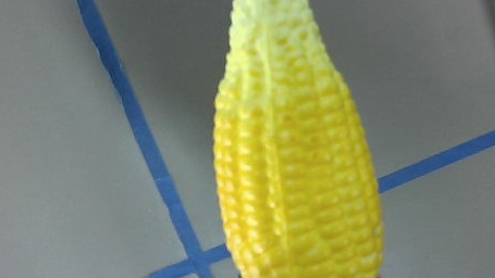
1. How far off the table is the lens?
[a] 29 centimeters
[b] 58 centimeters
[a] 29 centimeters
